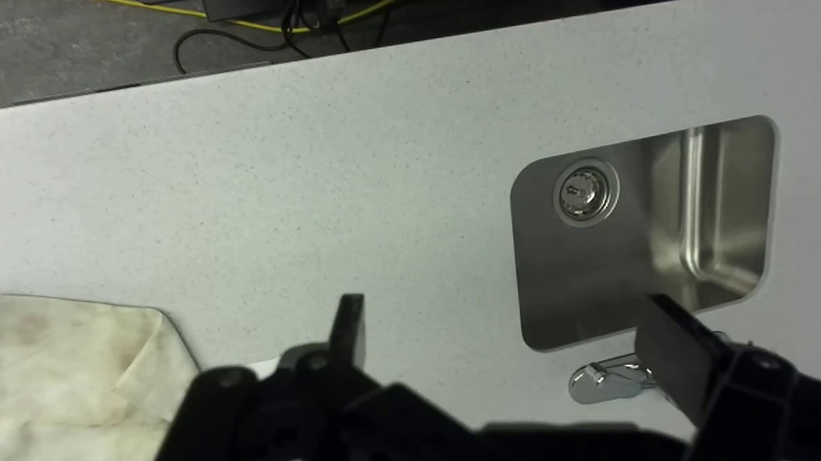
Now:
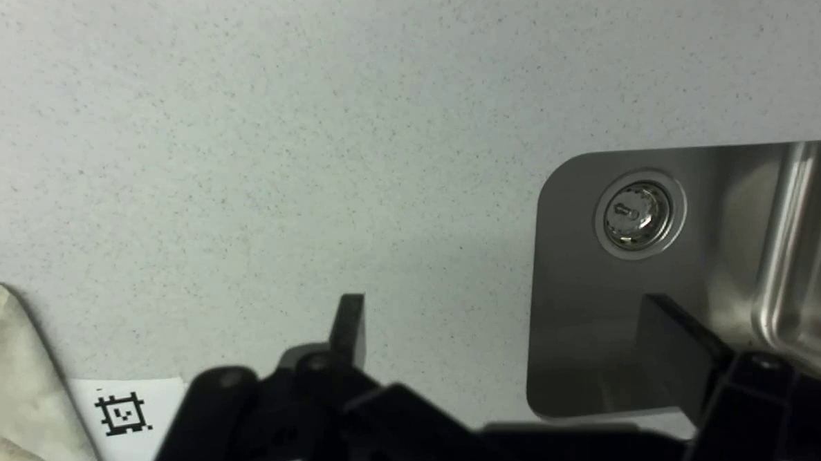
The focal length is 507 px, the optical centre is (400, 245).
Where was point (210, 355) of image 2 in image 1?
[299, 338]
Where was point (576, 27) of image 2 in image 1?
[518, 79]
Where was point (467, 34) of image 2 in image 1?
[448, 95]
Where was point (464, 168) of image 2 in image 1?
[457, 181]
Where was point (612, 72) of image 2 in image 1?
[546, 104]
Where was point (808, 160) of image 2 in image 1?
[699, 135]
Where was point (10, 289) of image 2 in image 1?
[160, 311]
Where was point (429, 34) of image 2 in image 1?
[423, 98]
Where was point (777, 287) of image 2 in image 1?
[694, 231]
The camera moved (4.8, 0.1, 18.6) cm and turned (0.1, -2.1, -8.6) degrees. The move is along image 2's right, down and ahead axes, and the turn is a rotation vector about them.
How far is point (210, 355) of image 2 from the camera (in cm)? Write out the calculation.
Same point in image 1: (299, 338)
Lens distortion: small
Corrected for the turn = (299, 338) rotated by (-0.1, 2.1, 8.6) degrees = (305, 324)
Shift in x = 305 - 210 = 95 px
Pixels from centre = 305 - 400 = -95 px
Depth = (focal length × move right - pixels from centre × move ahead) / shift = (507 × 4.8 - (-95) × 18.6) / 95 = (2433.6 - (-1767)) / 95 = 4200.6 / 95 = 44.2 cm
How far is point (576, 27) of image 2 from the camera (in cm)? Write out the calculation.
Same point in image 1: (518, 79)
Lens distortion: small
Corrected for the turn = (518, 79) rotated by (-0.1, 2.1, 8.6) degrees = (561, 99)
Shift in y = 99 - 27 = 72 px
Pixels from centre = 99 - 245 = -146 px
Depth = (focal length × move down - pixels from centre × move ahead) / shift = (507 × 0.1 - (-146) × 18.6) / 72 = (50.7 - (-2715.6)) / 72 = 2766.3 / 72 = 38.4 cm
